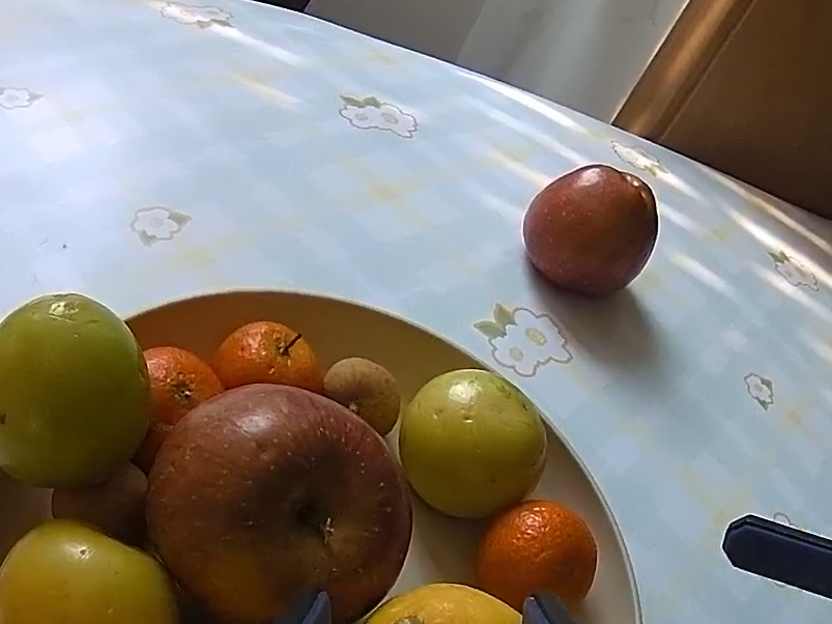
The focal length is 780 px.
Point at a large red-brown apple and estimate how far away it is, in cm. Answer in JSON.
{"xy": [278, 490], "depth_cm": 16.6}
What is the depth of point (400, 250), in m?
0.340
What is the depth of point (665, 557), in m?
0.295
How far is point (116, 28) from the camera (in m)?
0.377
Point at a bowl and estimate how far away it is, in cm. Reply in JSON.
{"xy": [7, 509], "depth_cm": 17.9}
